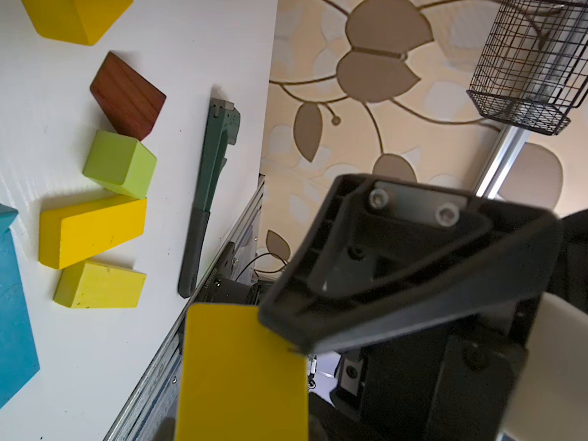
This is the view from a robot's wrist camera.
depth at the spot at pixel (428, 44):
60 centimeters.
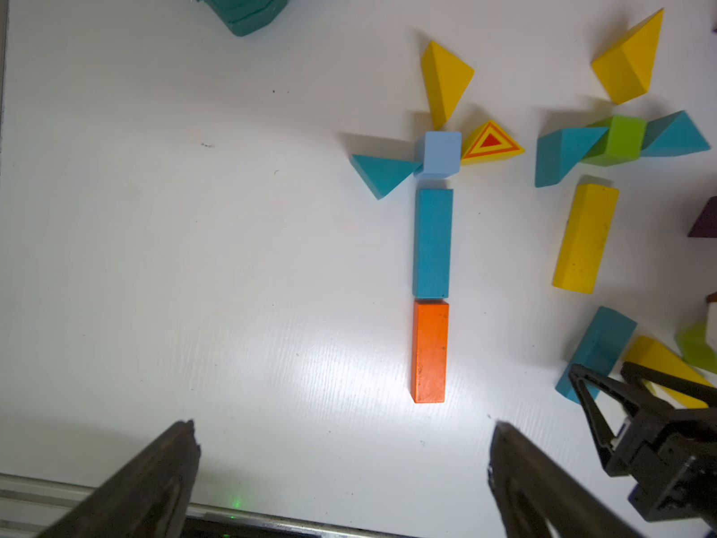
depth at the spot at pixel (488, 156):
25 centimeters.
